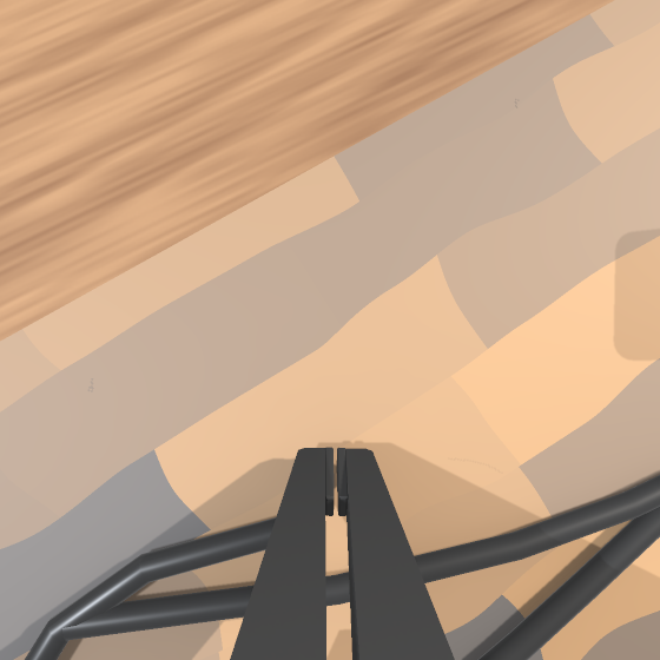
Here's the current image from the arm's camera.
Query: What's the straight-line gap from fingertip to the point at (x=600, y=164)? In centimeters, please.
Result: 11.4cm.
Query: How far across, left or right, is the point at (x=436, y=363) from the jaws? In centimeters, please.
Result: 2.8cm to the right.
Query: Check whether the point at (x=176, y=76) sits less than 20cm away from the jaw tips.
Result: Yes.
Query: Up or down relative to the camera picture to get the arm pointing at the point at (x=436, y=363)?
Result: Up.
